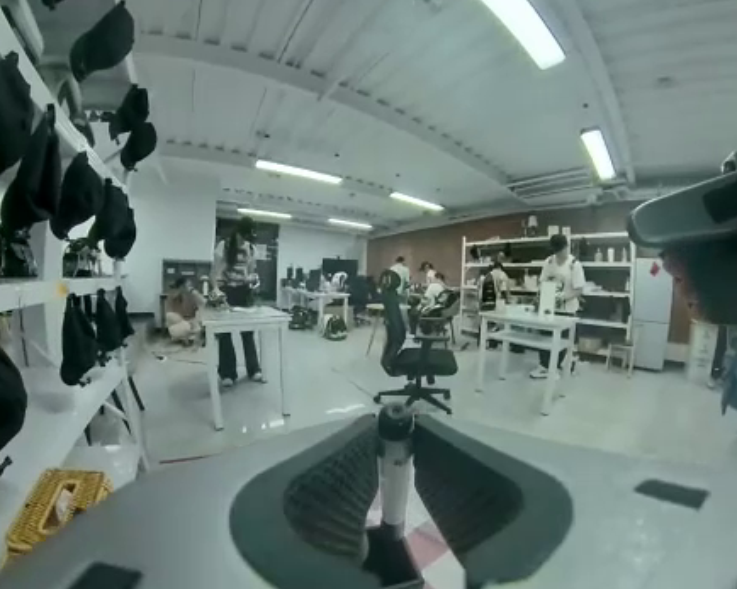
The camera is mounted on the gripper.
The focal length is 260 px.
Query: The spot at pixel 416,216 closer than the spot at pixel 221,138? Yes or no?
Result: No
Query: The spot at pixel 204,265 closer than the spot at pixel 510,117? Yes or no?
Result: No
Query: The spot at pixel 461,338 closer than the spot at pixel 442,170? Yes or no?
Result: No
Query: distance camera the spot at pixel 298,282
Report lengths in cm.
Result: 531 cm
